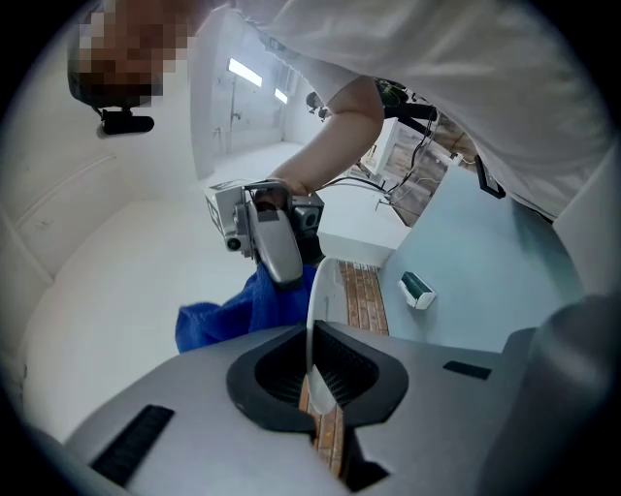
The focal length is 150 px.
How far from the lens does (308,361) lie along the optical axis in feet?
0.31

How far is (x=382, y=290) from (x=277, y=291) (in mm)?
933

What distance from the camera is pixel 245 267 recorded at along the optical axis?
0.66m

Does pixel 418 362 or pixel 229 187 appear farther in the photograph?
pixel 229 187

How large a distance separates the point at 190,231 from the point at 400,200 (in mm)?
2452

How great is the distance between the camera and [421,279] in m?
0.56

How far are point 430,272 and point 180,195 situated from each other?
162.6cm

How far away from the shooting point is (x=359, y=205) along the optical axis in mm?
1324

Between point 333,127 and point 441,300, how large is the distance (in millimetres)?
657

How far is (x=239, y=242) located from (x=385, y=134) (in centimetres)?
172.7

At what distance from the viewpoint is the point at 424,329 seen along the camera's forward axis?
0.47 meters

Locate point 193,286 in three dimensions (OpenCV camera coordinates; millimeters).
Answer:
(-499, 158, 524)

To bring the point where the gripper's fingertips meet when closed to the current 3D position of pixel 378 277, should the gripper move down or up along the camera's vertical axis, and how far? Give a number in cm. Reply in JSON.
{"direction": "down", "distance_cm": 14.1}

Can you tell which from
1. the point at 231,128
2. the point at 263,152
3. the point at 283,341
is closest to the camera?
the point at 283,341

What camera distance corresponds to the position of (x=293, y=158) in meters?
0.22

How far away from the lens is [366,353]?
62 mm

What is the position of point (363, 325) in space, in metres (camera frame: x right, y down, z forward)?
(0.280, 0.400, 0.701)

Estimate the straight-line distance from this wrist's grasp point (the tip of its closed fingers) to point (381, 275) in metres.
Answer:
0.94

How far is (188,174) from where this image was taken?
781 mm

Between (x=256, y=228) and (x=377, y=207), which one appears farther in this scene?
(x=377, y=207)

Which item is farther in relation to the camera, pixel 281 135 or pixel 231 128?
pixel 281 135

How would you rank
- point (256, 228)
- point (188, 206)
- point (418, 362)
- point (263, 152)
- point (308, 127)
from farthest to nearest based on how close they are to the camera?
point (308, 127) → point (263, 152) → point (188, 206) → point (256, 228) → point (418, 362)

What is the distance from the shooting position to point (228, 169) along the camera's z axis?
5.655ft

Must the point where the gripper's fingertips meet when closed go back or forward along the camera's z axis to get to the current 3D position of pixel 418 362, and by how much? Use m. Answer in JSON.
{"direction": "back", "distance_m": 0.064}

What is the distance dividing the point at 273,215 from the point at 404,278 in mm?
671

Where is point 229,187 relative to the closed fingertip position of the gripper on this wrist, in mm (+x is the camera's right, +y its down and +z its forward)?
(-103, -126, 43)

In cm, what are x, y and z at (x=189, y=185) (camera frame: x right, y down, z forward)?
(-82.0, -43.7, 78.9)
